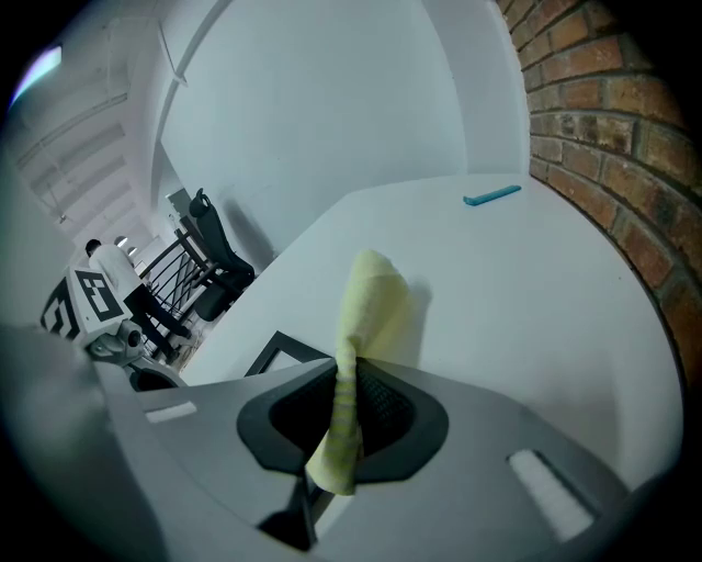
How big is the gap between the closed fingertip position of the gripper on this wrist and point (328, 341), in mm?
43

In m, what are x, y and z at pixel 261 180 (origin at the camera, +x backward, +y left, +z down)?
(-0.893, 0.563, -0.619)

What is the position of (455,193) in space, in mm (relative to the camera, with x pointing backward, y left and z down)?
(-301, -230, -182)

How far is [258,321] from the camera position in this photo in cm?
20.4

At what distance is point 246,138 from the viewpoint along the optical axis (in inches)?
27.79

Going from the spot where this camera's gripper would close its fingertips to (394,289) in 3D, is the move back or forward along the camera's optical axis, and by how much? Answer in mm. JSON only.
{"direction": "forward", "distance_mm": 27}

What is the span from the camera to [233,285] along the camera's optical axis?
1071 mm

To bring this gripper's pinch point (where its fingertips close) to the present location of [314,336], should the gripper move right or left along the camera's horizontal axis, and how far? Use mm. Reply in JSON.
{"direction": "left", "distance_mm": 29}

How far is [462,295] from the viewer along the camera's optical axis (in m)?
0.14

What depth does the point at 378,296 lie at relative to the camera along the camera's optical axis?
122 millimetres

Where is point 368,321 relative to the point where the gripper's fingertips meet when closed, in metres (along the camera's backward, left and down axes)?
(-0.004, -0.019, -0.023)

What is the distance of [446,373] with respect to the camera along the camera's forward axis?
95 millimetres

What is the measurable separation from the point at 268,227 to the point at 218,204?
27.11 inches

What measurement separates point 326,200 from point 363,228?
0.62 m

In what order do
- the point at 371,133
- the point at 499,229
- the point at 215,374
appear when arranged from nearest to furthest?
1. the point at 215,374
2. the point at 499,229
3. the point at 371,133

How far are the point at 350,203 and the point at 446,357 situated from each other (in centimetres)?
45.7

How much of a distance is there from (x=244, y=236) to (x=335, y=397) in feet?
5.60

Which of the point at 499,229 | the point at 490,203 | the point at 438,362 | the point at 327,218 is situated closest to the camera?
the point at 438,362

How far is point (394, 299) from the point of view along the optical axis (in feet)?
0.44

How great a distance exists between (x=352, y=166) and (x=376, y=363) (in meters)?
0.76

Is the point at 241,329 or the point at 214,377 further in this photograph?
the point at 241,329

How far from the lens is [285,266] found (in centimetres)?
29.4

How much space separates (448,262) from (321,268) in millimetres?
171

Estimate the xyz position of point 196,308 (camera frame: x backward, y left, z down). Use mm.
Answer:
(-1029, 1223, 252)

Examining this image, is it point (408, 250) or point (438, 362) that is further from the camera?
point (408, 250)

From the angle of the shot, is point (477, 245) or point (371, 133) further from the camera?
point (371, 133)

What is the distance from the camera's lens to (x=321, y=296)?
19.8 centimetres
